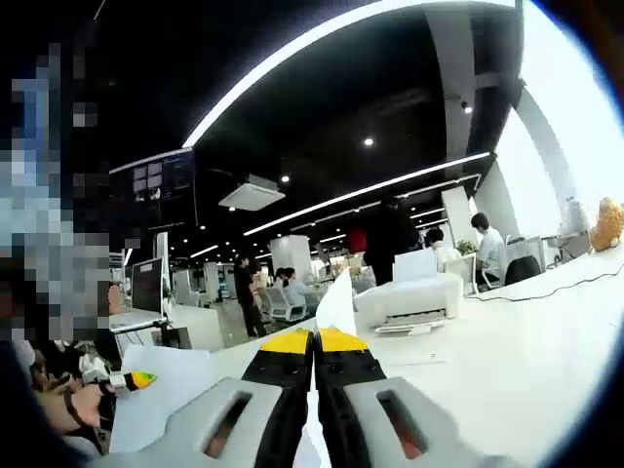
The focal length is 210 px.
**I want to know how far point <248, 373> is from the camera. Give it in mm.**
65 mm, roughly.

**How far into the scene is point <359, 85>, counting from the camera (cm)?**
The depth is 183.5 cm.

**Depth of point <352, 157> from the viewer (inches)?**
I'd say 131.8 in.

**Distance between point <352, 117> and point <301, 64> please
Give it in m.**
Straight line: 1.089 m.

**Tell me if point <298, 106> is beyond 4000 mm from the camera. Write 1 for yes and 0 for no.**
0

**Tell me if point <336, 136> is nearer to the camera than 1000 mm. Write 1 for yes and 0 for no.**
0

